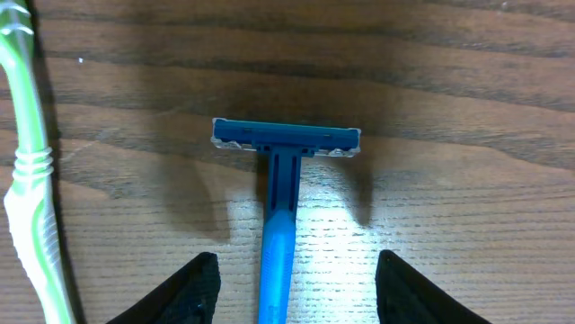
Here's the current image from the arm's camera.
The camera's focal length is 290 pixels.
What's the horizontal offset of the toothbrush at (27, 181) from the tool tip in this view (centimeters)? Left: 7.8 cm.
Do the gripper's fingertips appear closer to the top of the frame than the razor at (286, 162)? No.
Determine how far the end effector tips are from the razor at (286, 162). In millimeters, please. 36 mm.
